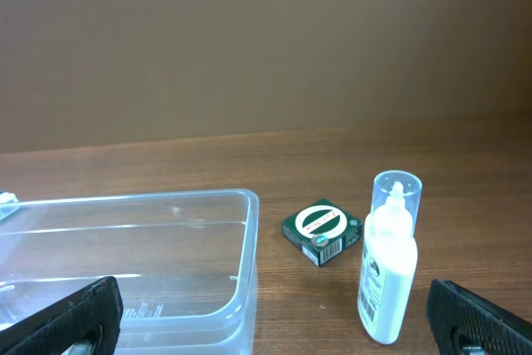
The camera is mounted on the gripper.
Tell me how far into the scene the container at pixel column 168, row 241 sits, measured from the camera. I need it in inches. 15in
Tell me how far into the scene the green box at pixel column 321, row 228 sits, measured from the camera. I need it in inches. 13in
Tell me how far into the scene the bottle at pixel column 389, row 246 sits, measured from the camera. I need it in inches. 8in
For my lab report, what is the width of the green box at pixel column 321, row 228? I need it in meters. 0.07m
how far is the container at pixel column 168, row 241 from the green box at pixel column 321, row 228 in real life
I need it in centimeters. 18cm
